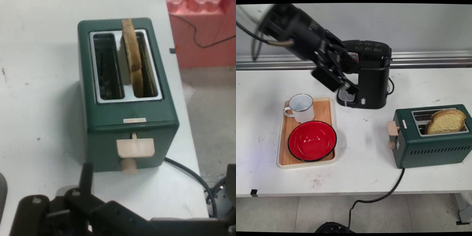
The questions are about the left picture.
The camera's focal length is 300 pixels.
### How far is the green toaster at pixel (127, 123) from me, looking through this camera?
About 403 mm.

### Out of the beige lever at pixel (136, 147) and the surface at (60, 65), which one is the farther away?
The surface at (60, 65).

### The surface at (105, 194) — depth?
About 512 mm.

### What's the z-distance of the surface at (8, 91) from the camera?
About 613 mm.

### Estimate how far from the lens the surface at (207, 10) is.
About 1253 mm.

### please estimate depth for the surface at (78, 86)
About 635 mm.

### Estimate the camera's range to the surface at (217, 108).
About 1366 mm.

